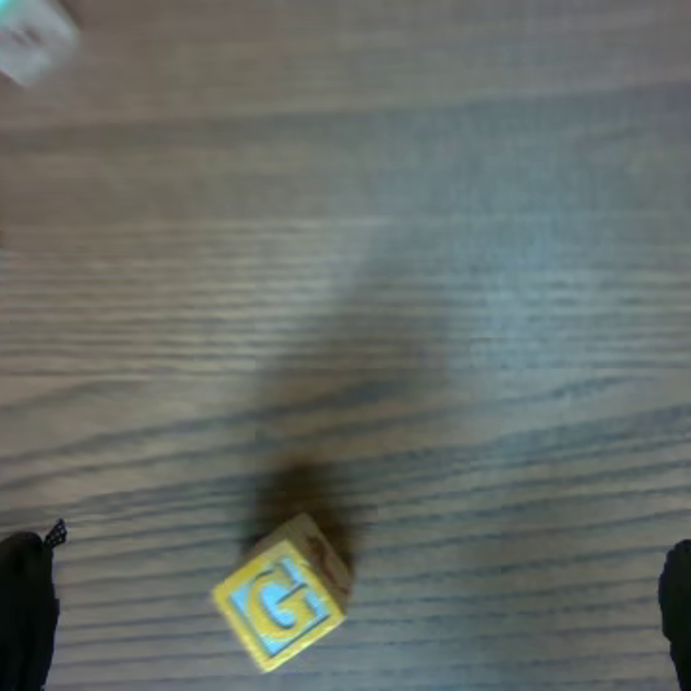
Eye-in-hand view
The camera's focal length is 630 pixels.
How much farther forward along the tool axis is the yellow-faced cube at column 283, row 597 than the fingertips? Something like 6.3 cm.
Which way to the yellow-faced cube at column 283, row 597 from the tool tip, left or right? From what I can see, left.
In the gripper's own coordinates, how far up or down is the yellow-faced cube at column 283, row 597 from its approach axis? Move the gripper 7.3 cm down.
